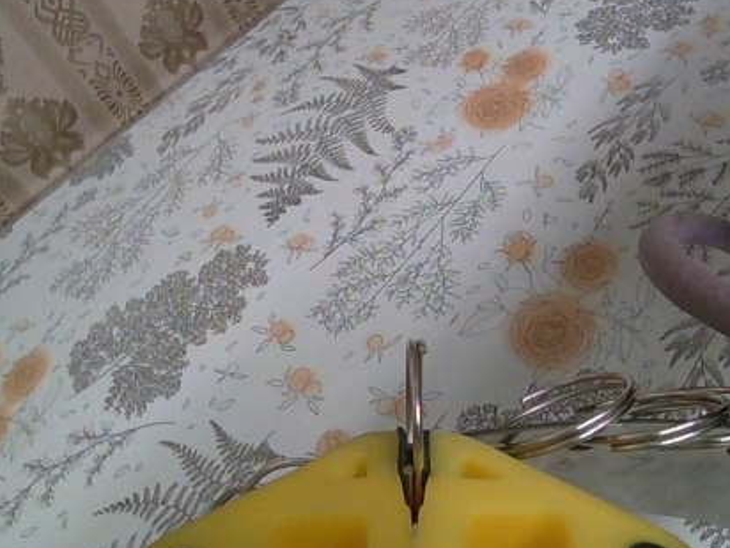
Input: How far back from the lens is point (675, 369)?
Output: Approximately 29.8 centimetres
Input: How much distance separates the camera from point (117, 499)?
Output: Approximately 35.5 centimetres
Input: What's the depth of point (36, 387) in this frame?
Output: Approximately 42.0 centimetres
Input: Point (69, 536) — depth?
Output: Approximately 35.1 centimetres
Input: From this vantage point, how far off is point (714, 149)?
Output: Approximately 35.9 centimetres
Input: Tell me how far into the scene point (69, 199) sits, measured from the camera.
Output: Approximately 52.9 centimetres
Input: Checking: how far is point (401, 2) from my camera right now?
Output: Approximately 55.0 centimetres
